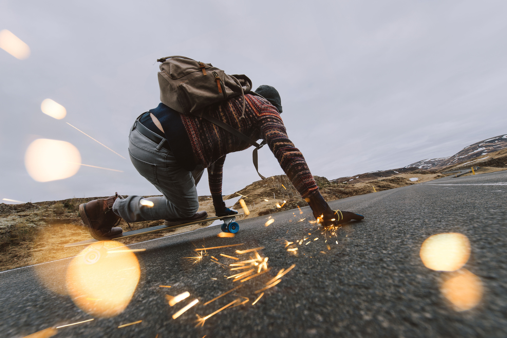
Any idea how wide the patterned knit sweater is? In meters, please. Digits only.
0.581
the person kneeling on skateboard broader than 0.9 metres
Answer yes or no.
no
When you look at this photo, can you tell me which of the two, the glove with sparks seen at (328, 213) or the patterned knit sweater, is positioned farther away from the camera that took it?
patterned knit sweater
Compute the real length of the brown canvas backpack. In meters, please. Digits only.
0.514
